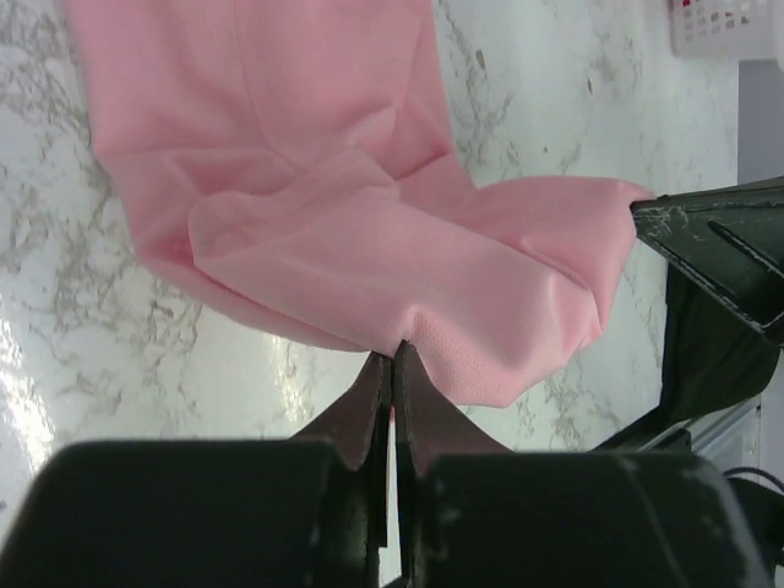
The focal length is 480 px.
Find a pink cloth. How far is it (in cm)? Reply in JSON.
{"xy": [273, 143], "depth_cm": 28.0}
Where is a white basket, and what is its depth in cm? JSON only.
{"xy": [736, 30], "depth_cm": 44.2}
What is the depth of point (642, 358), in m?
0.531
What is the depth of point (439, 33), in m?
0.338
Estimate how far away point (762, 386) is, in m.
0.611
